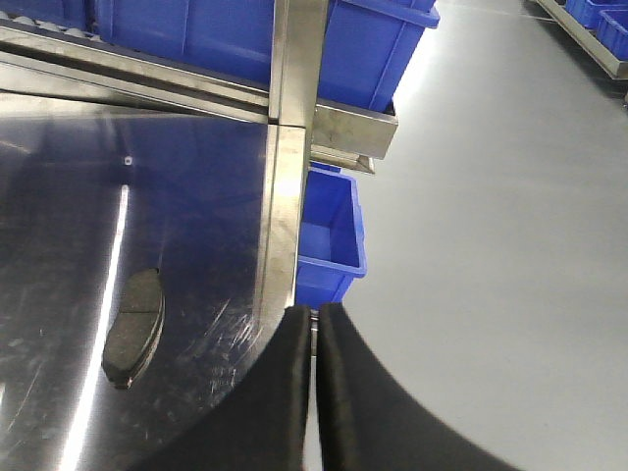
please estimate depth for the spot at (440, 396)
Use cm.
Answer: I'd say 128.1 centimetres.
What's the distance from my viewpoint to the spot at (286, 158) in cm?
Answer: It's roughly 61.9 centimetres from the lens.
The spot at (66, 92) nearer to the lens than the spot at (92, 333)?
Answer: No.
